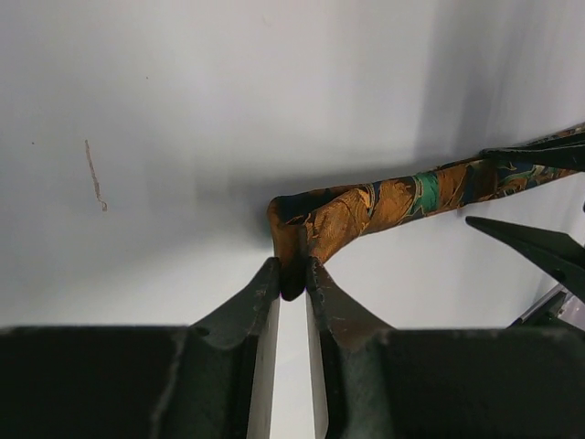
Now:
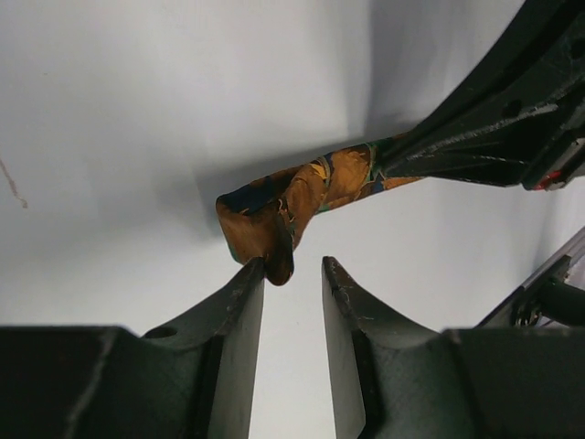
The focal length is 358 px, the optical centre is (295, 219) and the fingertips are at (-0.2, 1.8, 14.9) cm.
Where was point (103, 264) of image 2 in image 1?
[166, 271]
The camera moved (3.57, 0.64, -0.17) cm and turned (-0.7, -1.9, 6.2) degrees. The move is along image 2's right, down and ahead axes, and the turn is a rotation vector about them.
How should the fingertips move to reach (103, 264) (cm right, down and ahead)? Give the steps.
In image 1: (166, 271)
Lens distortion: small
With the camera's turn undone = (166, 271) rotated by (0.7, 1.9, -6.2) degrees = (185, 279)
Parallax in x = 185 − 103 = 82 px
Pixels from centre = 185 − 295 = -110 px
Depth = (focal length × move right − pixels from centre × move ahead) ÷ parallax = (358 × 3.57 − (-110) × (-0.17)) ÷ 82 = (1278.06 − 18.7) ÷ 82 = 1259.36 ÷ 82 = 15.4 cm
Right of the camera = (x − centre x) × depth ÷ focal length = (103 − 295) × 15.4 ÷ 358 = -8.3 cm
Down from the camera = (y − centre y) × depth ÷ focal length = (264 − 219) × 15.4 ÷ 358 = 1.9 cm
Offset = (right, down, depth) − fingertips = (-8.3, 1.9, 15.4) − (-0.2, 1.8, 14.9) = (-8.1, 0.1, 0.5) cm
If I closed now, would that point be between the fingertips? no
